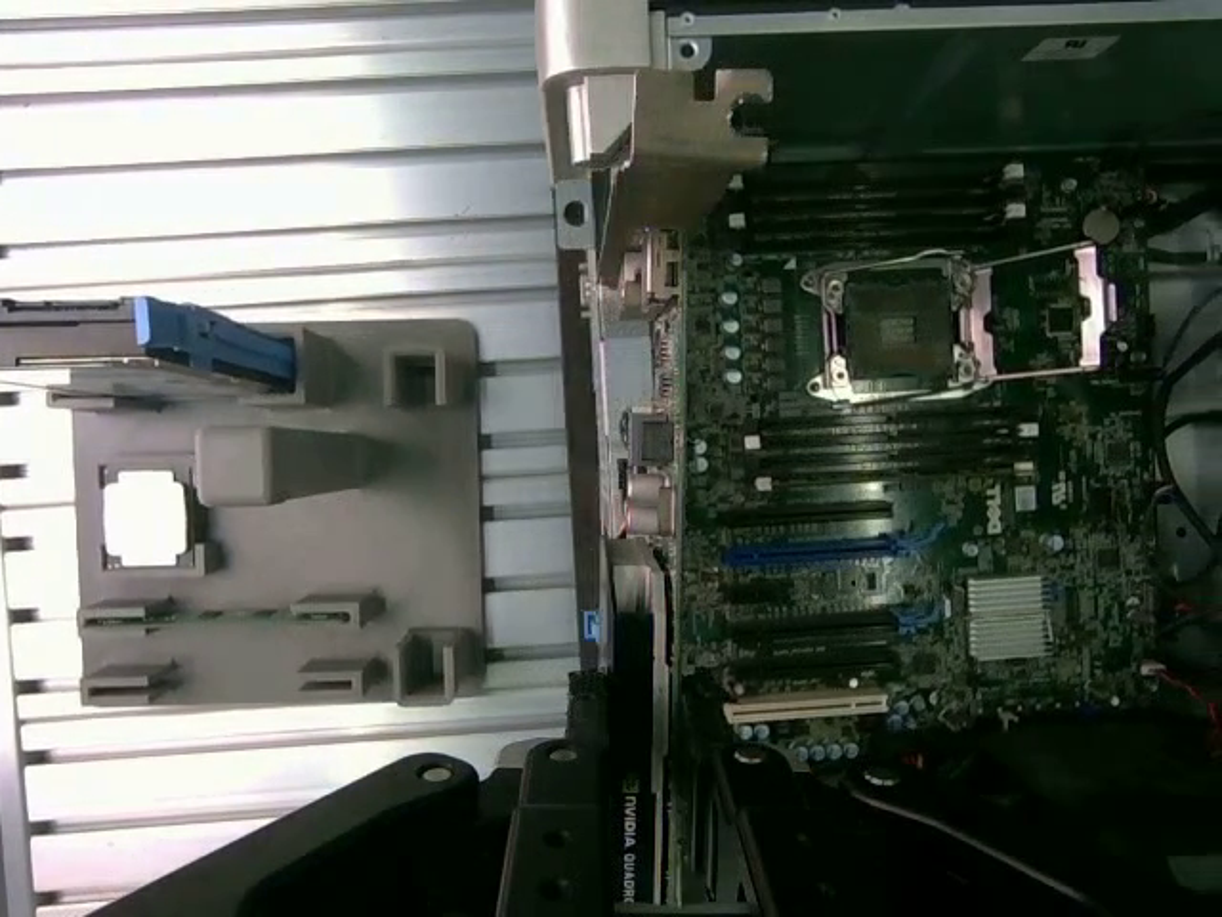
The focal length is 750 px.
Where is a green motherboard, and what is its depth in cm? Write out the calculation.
Position in the image: (919, 539)
Edges: (908, 175), (917, 731)
Apparent span = √((917 - 908)² + (731 - 175)²) = 556 px
Real span ≈ 30.0 cm
Distance from the camera = focal length × real span / apparent span = 750 × 30.0 / 556 = 40.5 cm
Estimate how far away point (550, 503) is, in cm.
42.0
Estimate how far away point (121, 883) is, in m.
0.419
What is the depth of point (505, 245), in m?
0.415
